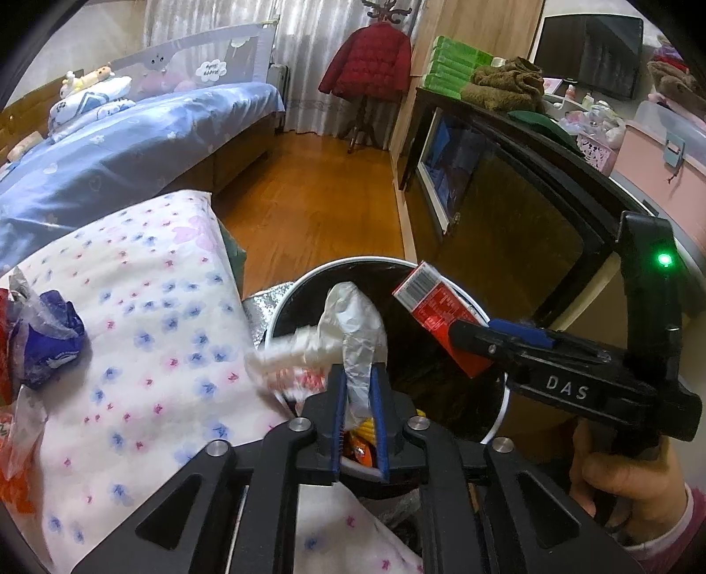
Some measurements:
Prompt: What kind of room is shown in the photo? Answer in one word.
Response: Bedroom

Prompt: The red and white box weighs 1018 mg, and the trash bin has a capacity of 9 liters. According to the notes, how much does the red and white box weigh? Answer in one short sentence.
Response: The red and white box weighs 1018 mg.

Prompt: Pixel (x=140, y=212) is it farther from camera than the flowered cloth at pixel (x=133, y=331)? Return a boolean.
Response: true

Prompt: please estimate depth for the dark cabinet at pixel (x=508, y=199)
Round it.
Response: roughly 0.35 m

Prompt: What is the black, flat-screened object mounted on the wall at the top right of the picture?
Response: It is a television.

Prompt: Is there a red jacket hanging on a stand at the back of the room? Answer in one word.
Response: Yes

